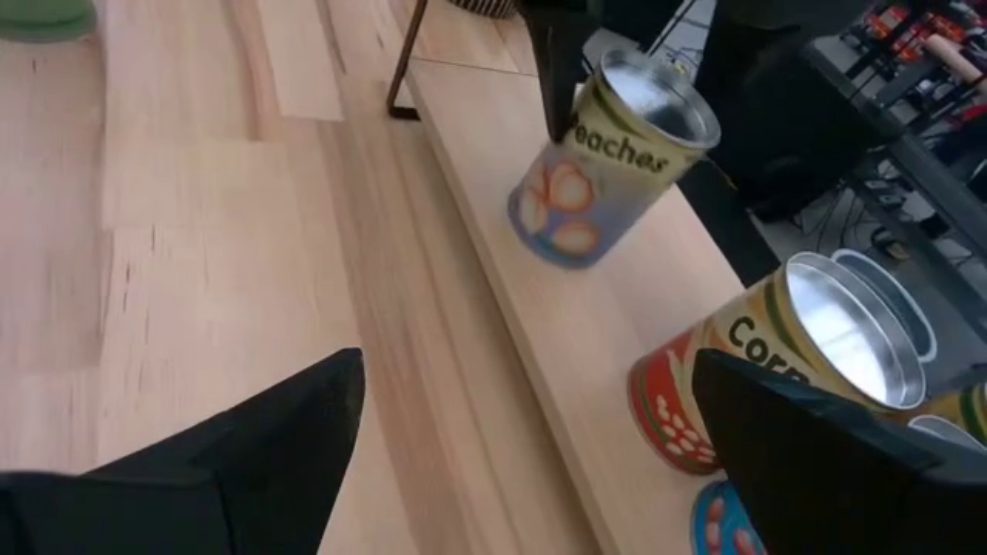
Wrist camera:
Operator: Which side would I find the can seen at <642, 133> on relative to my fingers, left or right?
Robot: Right
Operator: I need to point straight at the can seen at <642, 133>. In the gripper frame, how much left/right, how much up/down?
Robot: Right by 55 mm / up by 39 mm
